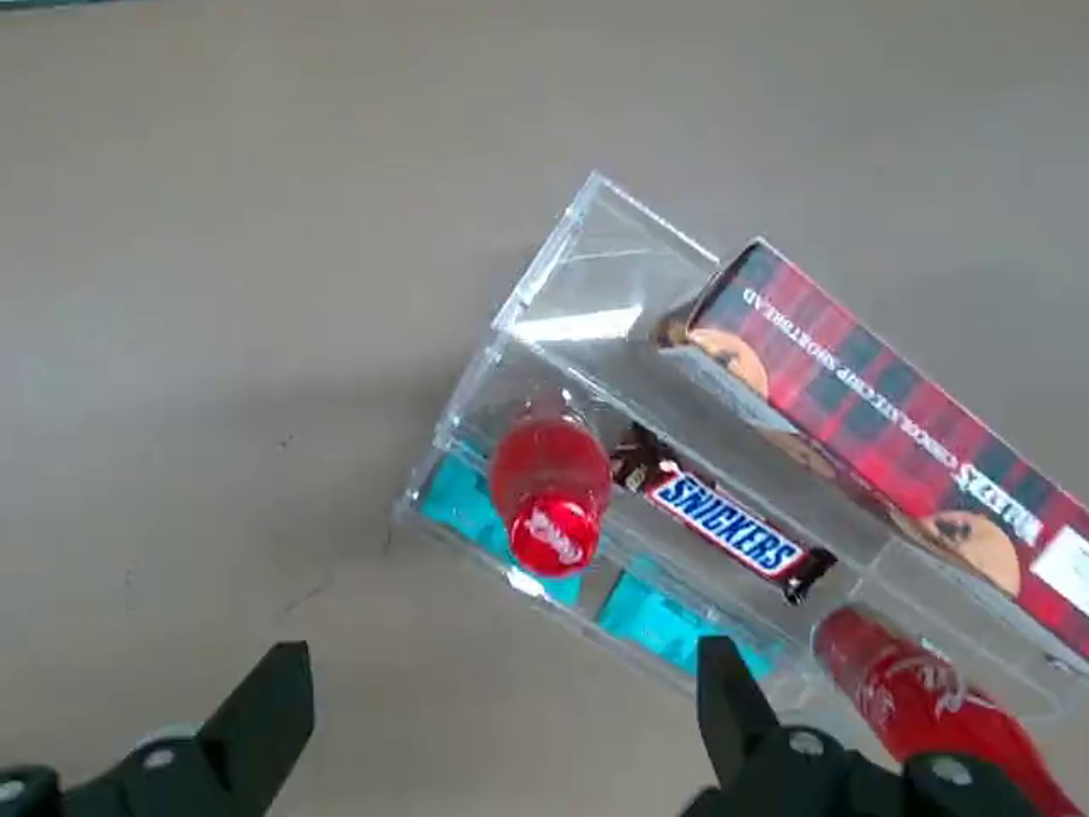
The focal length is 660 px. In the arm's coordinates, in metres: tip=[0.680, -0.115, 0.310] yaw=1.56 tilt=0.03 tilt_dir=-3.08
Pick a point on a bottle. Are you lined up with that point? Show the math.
Bottle: at (909, 693)
Where the gripper would land: (537, 453)
Offset right in the image ≈ 0.173 m
Offset up in the image ≈ -0.088 m
Image right, in the arm's axes = (cos(yaw), sin(yaw)) = (cos(1.56), sin(1.56)) = (0.011, 1.000)
Image up, in the arm's axes = (-sin(yaw), cos(yaw)) = (-1.000, 0.011)
Move = offset right * image right + offset up * image up = 0.173 * (0.011, 1.000) + (-0.088) * (-1.000, 0.011) = (0.090, 0.172) m
Goal = tip + move = (0.680, -0.115) + (0.090, 0.172) = (0.770, 0.057) m
Length of the move = sqrt(0.090^2 + 0.172^2) = 0.194 m
Lined up (within 0.02 m)? 0.194 >= 0.02, so no
